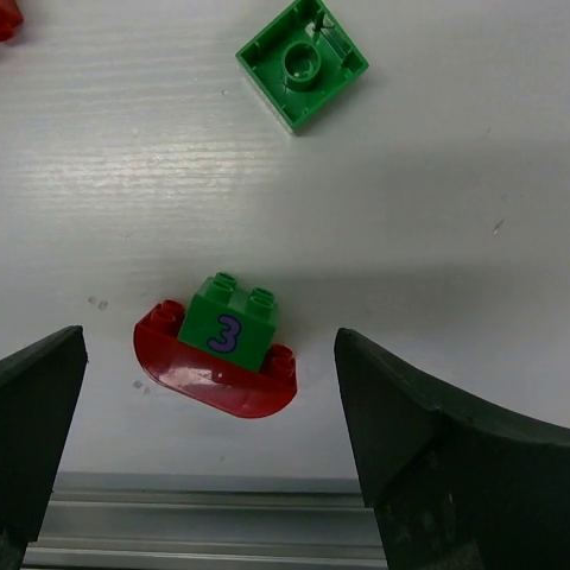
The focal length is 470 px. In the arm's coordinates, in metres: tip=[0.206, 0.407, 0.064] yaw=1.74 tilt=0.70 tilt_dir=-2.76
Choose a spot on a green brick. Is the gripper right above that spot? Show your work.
Green brick: at (230, 321)
Where the gripper would land: (218, 327)
Gap right in the picture: about 0.004 m
Gap up in the picture: about 0.002 m
Picture right, in the arm's axes = (cos(yaw), sin(yaw)) = (cos(1.74), sin(1.74)) = (-0.168, 0.986)
Picture up, in the arm's axes = (-sin(yaw), cos(yaw)) = (-0.986, -0.168)
Move = gap right * picture right + gap up * picture up = 0.004 * (-0.168, 0.986) + 0.002 * (-0.986, -0.168) = (-0.003, 0.004) m
Goal = tip + move = (0.206, 0.407) + (-0.003, 0.004) = (0.203, 0.411) m
Distance to move = sqrt((-0.003)^2 + 0.004^2) = 0.005 m
Lined up (within 0.02 m)? 0.005 < 0.02, so yes
